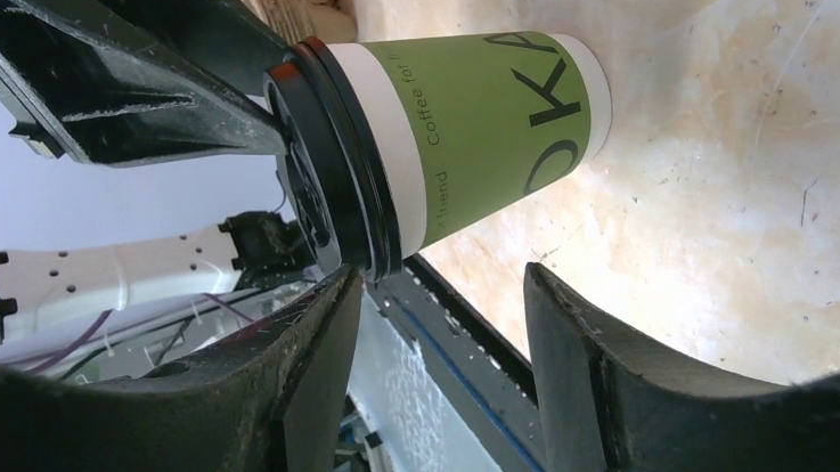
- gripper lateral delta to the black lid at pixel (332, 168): Left by 3 centimetres.
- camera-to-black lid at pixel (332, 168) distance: 14 centimetres.
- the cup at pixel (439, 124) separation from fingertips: 5 centimetres.
